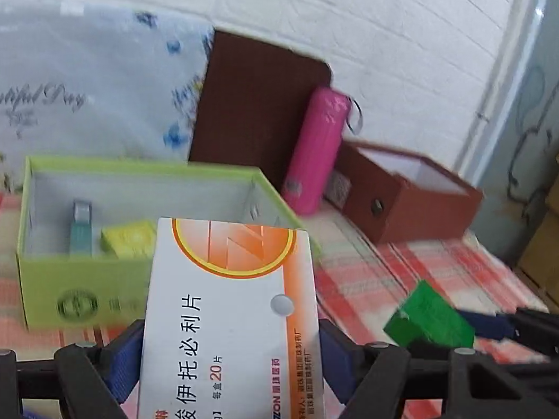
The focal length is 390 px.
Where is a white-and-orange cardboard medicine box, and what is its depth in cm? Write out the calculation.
Pixel: (232, 323)
Endpoints: (144, 330), (318, 324)
Span in the image = √((318 - 144)² + (330 - 324)²) = 174 px
Real span ≈ 6.3 cm
Depth = focal length × real span / span in the image = 390 × 6.3 / 174 = 14.1 cm
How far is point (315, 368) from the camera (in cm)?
13.1
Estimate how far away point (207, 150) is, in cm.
57.3
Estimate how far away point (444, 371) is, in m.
0.09
